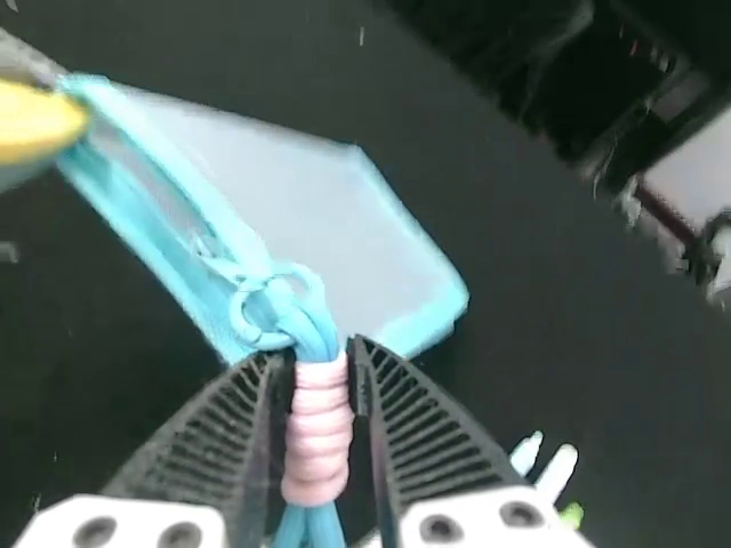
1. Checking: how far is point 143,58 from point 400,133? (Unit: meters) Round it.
0.18 meters.
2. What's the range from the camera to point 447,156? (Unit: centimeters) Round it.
38 centimeters.
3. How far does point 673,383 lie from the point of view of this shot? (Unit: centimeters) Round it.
35 centimeters.
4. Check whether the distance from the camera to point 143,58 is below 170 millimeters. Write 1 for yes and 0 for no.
0
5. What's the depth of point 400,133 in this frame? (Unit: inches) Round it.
15 inches.
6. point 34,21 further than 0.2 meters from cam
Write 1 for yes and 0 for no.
1
